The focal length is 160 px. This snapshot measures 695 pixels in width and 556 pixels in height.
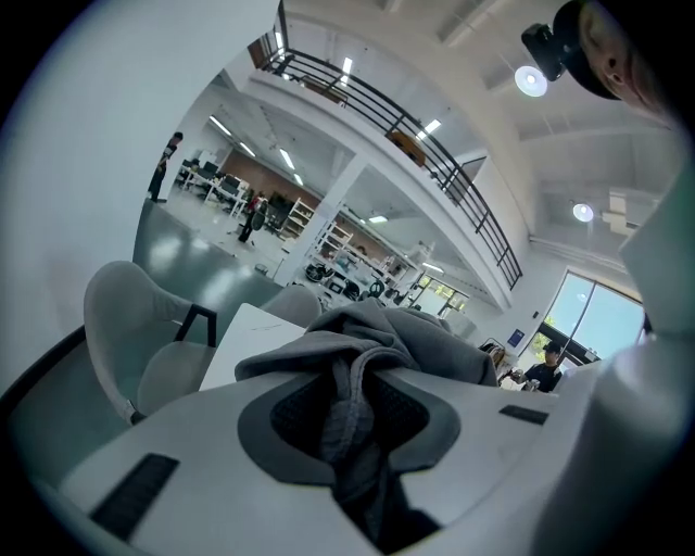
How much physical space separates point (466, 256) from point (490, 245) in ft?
3.639

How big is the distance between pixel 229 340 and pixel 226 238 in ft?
12.940

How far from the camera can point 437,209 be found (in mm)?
2523

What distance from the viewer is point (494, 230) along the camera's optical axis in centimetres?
305.3

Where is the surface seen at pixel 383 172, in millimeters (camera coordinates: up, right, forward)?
(1681, 589, 2259)

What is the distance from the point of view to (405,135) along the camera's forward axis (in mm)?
2371

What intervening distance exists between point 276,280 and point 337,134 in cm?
249.7

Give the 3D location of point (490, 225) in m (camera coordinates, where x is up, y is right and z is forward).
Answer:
(1.268, 3.338, 2.987)

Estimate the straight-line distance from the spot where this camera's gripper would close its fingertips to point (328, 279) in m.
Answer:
2.723

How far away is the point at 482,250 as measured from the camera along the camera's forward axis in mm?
2871

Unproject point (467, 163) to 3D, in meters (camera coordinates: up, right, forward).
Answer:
(3.130, 3.253, 3.261)

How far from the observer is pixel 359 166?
2.201 m

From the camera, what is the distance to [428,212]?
8.284ft

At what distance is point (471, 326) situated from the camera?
4.199m

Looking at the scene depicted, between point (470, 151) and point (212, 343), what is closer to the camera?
point (212, 343)

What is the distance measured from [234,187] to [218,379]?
6.286 meters

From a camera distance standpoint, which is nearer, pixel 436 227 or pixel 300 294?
pixel 300 294

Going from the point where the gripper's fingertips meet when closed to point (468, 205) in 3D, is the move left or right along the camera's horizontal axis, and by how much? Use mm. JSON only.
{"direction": "right", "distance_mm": 2549}

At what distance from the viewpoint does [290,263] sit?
2.502m

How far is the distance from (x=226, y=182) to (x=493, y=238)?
800.1cm

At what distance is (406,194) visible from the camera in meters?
2.405

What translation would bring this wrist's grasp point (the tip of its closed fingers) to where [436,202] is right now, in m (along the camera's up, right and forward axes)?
(1.392, 1.543, 2.370)

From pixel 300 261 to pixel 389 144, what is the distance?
7.530 feet

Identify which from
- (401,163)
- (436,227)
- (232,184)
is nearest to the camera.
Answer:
(401,163)

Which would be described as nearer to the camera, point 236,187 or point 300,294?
point 300,294

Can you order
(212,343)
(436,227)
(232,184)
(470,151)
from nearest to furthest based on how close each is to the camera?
(212,343), (436,227), (470,151), (232,184)

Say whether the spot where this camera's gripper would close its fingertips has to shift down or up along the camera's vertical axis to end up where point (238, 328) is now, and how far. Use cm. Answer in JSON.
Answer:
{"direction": "down", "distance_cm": 11.0}
